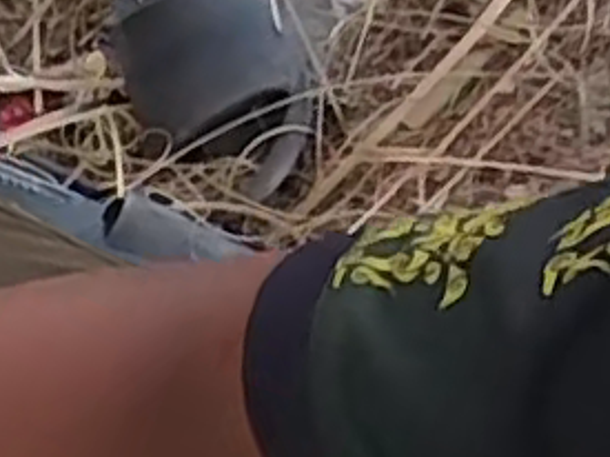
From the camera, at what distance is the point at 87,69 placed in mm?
906

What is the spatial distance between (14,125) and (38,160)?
2.18 inches

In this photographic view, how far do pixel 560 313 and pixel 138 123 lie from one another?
2.016ft

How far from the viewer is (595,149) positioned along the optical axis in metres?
0.854

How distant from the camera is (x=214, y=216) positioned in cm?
81.6

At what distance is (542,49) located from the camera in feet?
2.892

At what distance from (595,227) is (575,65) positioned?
61.4 centimetres

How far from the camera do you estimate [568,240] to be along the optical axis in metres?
0.285

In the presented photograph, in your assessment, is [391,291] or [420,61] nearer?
[391,291]

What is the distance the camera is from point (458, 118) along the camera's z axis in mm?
874

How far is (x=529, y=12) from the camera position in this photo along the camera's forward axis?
35.55 inches

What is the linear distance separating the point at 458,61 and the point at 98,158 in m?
0.256

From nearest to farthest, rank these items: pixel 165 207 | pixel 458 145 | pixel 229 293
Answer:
pixel 229 293, pixel 165 207, pixel 458 145

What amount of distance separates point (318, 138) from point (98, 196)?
0.154 metres

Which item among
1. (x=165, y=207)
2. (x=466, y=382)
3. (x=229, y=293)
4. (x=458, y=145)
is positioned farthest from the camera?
(x=458, y=145)

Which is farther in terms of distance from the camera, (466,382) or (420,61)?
(420,61)

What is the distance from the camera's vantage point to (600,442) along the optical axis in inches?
10.41

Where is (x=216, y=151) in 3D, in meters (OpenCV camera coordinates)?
(-0.059, -0.051, 0.828)

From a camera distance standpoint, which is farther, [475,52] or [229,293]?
[475,52]

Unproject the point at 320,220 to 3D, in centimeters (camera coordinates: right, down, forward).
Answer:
(1.0, -0.5, 85.3)

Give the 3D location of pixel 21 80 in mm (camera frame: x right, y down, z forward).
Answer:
(-206, -108, 893)

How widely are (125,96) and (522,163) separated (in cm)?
27.2

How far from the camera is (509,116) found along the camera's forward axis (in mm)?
875
